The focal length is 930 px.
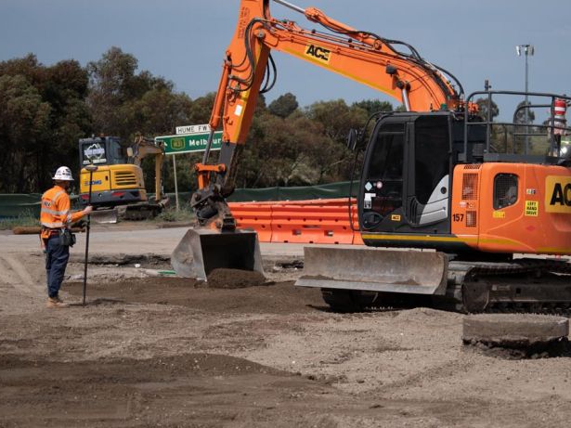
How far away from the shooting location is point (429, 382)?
7.55 m

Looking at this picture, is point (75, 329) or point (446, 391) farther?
point (75, 329)

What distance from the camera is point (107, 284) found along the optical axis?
47.9 ft

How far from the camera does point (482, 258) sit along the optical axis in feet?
38.8

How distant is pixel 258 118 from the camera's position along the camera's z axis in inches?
1879

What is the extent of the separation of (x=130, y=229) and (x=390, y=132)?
19.3 meters

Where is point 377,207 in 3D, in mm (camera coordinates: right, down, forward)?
(1179, -83, 11939)

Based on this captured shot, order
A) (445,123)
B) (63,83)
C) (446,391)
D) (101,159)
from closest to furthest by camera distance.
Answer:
(446,391)
(445,123)
(101,159)
(63,83)

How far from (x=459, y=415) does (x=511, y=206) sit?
16.4 feet

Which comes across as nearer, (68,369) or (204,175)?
(68,369)

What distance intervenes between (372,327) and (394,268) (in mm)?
1236

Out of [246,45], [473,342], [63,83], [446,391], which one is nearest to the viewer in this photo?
[446,391]

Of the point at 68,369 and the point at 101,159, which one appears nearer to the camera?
the point at 68,369

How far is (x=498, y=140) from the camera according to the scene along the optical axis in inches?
452

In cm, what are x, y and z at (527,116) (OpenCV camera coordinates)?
(299, -120, 1139)

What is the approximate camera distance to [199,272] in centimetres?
1423

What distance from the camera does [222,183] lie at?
14700 millimetres

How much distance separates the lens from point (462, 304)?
1135 centimetres

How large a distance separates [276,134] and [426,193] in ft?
118

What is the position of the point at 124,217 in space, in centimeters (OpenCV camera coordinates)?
(-566, 13, 3334)

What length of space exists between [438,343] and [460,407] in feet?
8.55

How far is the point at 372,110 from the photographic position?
199 feet

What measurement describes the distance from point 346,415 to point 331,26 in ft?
30.1
